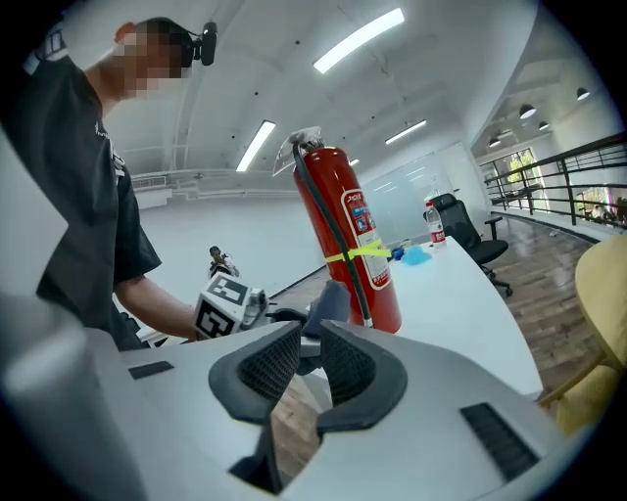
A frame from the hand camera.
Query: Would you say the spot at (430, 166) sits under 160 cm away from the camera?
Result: nope
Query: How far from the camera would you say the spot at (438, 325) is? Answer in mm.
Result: Roughly 223 mm.
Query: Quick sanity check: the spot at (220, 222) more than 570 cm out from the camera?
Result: nope
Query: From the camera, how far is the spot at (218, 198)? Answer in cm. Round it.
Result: Looks like 329 cm.
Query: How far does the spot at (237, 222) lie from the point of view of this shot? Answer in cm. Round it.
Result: It's about 356 cm away.
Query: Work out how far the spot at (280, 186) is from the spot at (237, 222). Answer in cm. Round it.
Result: About 176 cm.
